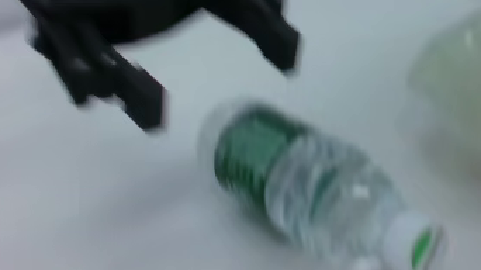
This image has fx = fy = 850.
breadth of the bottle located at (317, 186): 0.061 meters
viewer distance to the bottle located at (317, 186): 0.450 meters
